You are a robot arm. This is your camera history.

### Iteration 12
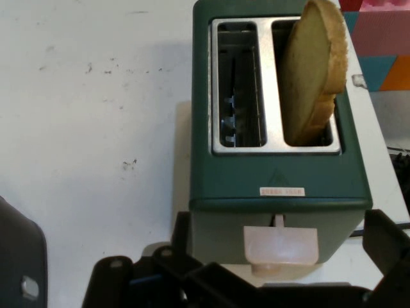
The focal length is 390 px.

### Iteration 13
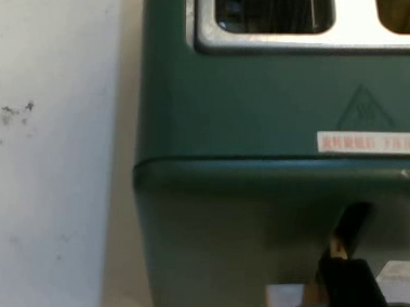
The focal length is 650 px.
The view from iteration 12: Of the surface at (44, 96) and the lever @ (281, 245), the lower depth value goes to the lever @ (281, 245).
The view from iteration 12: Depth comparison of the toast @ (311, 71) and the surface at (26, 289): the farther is the surface at (26, 289).
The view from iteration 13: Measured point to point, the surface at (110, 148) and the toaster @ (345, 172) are 21.0 cm apart.
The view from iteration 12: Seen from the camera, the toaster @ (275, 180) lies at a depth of 27.1 cm.
